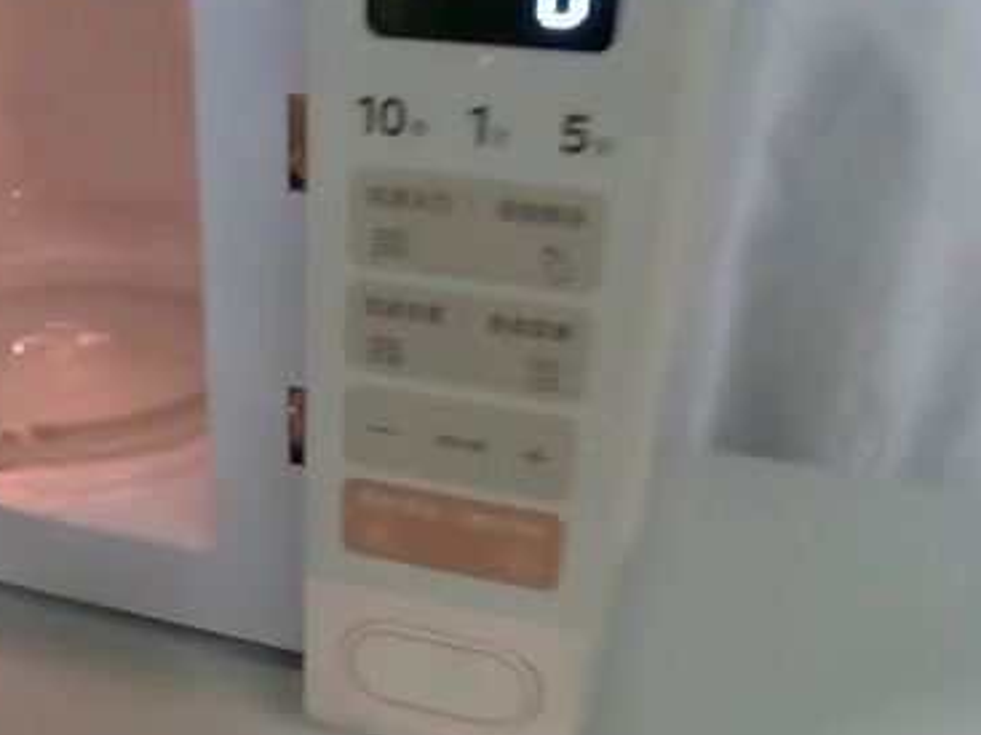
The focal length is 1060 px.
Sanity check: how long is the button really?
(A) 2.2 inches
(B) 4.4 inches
A
